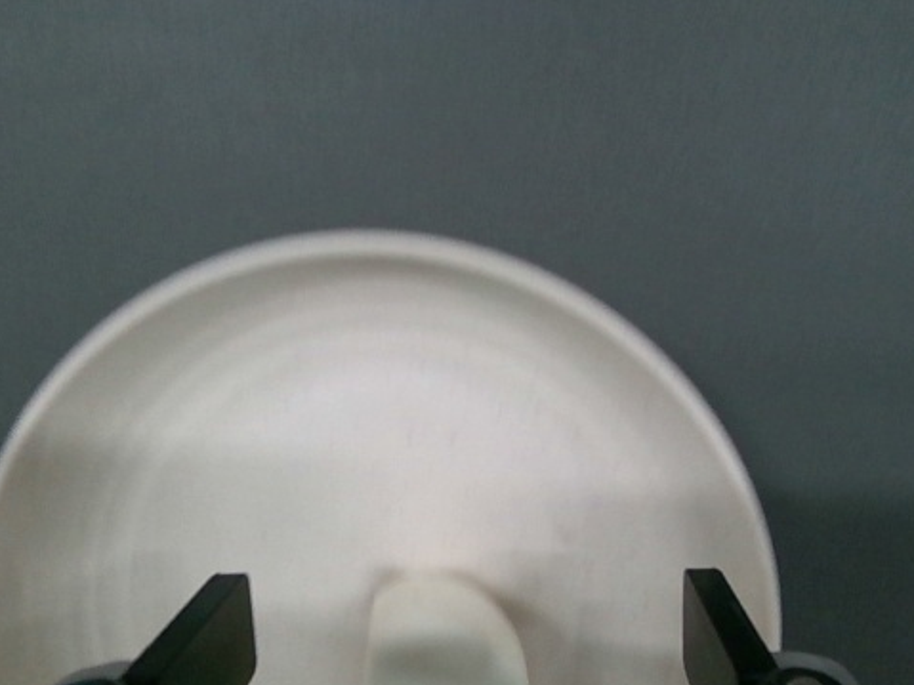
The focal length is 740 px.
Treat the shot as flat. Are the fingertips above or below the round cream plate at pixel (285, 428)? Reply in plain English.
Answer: In the shot, the fingertips are below the round cream plate at pixel (285, 428).
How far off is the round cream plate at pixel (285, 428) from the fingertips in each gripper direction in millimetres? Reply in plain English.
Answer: That's 52 mm to the left, 36 mm up and 36 mm forward.
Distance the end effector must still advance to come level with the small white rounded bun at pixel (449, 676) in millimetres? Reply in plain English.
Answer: About 32 mm.
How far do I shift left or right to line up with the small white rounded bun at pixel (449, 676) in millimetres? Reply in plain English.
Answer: Roughly 8 mm to the left.
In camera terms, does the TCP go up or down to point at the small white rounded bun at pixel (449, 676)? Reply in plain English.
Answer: Down in the wrist-cam view.
